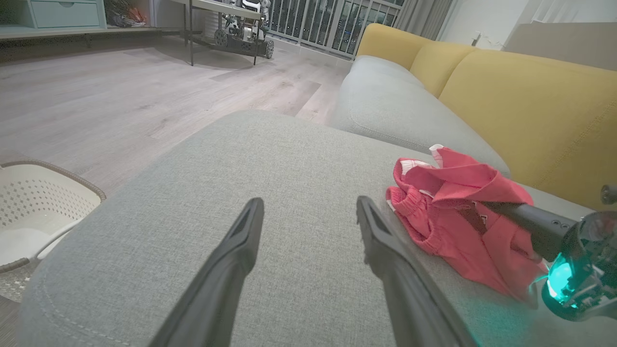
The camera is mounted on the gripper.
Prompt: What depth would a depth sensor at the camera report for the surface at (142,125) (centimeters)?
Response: 103.4 cm

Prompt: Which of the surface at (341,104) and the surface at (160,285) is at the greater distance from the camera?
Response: the surface at (341,104)

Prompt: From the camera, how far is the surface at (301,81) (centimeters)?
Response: 236.5 cm

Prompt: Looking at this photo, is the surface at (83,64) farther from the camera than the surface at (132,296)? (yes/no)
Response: yes

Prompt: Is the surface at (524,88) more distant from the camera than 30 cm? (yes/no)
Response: yes

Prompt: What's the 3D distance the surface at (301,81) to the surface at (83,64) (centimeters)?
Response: 167.8 cm

